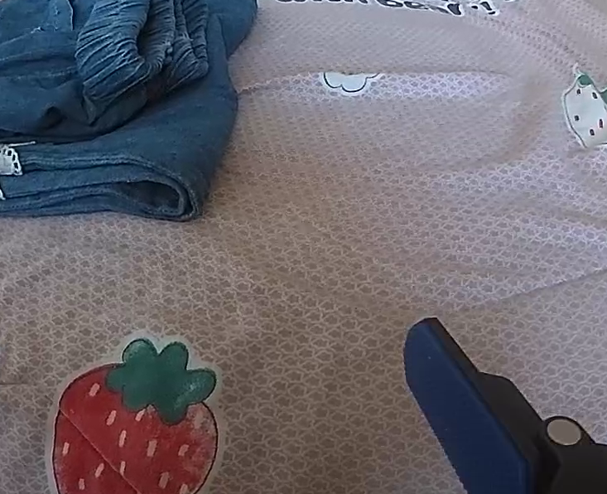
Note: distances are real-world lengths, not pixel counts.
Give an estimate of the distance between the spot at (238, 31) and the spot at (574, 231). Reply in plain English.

Best guess: 229 millimetres.

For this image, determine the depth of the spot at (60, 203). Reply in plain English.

The spot at (60, 203) sits about 195 millimetres away.

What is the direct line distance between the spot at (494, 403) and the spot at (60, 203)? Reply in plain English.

My estimate is 182 millimetres.

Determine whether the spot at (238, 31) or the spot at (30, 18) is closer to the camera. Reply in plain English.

The spot at (30, 18) is in front.

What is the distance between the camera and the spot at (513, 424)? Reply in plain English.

The camera is 78 millimetres from the spot at (513, 424).

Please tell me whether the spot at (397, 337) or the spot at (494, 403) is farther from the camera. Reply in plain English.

the spot at (397, 337)

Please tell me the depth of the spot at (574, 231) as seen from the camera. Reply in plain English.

It's roughly 189 millimetres from the lens.

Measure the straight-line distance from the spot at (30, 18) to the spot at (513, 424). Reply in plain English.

I'd say 313 millimetres.

